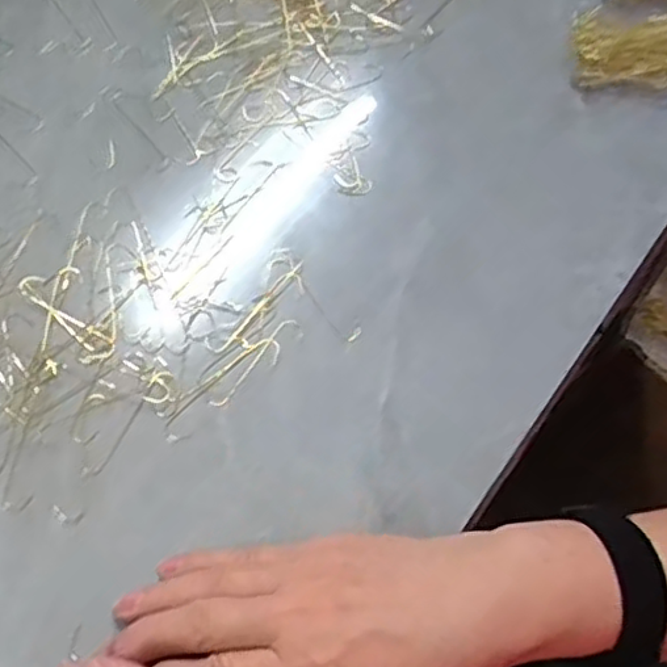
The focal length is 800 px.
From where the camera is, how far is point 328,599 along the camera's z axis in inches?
12.17

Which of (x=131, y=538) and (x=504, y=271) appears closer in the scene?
(x=131, y=538)

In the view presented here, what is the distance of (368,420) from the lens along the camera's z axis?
39.1 centimetres

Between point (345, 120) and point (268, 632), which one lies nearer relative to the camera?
point (268, 632)

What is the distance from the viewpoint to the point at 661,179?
18.85 inches

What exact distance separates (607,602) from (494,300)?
0.177 meters

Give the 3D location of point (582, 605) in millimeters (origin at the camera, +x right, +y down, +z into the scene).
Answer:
(96, 106, 307)

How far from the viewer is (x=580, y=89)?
51.2 centimetres

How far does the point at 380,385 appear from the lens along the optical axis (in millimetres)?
401

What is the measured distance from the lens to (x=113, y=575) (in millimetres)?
345

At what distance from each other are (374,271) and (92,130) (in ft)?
0.609

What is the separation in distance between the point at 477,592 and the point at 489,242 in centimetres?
20.7

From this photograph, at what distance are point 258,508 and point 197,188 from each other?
7.45 inches

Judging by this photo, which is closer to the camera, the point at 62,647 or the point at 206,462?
the point at 62,647

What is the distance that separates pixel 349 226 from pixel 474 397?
11.8cm

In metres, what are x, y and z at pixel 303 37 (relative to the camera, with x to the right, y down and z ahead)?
(-0.019, -0.186, 0.511)

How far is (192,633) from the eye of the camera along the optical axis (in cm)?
30.7

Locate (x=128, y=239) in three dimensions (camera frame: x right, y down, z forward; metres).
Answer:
(-0.111, -0.050, 0.427)

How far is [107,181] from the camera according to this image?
0.449m

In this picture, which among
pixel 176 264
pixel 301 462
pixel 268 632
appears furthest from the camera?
pixel 176 264

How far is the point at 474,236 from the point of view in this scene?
0.449 metres

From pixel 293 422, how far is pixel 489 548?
113mm

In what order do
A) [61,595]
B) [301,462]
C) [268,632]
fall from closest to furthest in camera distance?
[268,632] → [61,595] → [301,462]
